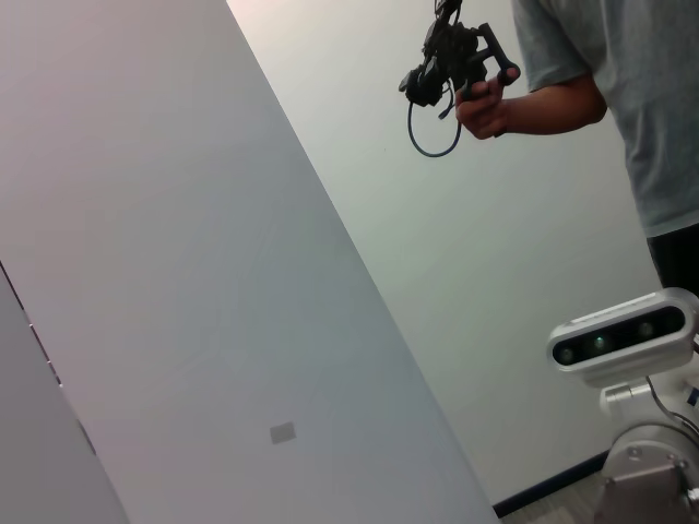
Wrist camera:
Of the point at column 612, row 265 and the point at column 36, row 480, the camera is farther from the point at column 612, row 265.
Of the point at column 248, row 28 and the point at column 109, row 73, the one sitting further away is the point at column 248, row 28.
In the real scene, the point at column 248, row 28 and the point at column 109, row 73 are separated by 1.36 meters, point to point.
The range from the camera to the point at column 135, row 503 is 0.78 meters.
The camera is separated from the point at column 121, row 248 by 0.84 meters.
